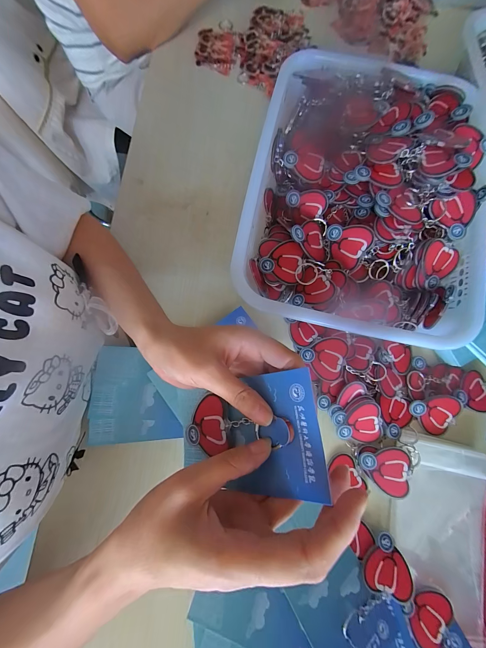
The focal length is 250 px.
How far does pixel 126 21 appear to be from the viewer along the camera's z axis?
39.5 centimetres

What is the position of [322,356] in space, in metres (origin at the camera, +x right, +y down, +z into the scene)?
(0.096, 0.038, 0.302)

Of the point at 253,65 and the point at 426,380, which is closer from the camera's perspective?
the point at 426,380

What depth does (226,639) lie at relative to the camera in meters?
0.24

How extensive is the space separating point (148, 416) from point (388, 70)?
511 millimetres

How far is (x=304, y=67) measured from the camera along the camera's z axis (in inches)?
12.38

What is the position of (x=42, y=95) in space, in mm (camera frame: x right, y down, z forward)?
(-490, -561, 622)

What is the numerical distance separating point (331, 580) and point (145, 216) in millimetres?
477

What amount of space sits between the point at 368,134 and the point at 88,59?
68.3 cm

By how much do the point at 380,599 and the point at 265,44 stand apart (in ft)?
2.47

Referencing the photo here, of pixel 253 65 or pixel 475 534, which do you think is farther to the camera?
pixel 253 65

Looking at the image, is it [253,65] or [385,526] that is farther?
[253,65]

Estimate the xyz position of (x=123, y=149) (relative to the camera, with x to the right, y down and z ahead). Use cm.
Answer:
(-35.4, -52.2, 75.1)

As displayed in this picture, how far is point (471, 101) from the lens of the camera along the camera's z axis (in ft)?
0.95

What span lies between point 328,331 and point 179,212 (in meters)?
0.27

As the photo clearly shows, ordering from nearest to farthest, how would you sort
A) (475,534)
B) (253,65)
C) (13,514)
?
1. (13,514)
2. (475,534)
3. (253,65)

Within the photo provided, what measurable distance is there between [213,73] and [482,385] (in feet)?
2.03

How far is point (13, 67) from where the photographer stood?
22.85 inches

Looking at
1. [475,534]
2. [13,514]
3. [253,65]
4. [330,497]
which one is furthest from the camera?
[253,65]

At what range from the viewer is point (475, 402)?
0.30 m

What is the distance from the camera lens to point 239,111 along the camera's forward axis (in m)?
0.45

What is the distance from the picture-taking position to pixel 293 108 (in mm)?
323

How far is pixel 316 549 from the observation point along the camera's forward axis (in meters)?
0.12
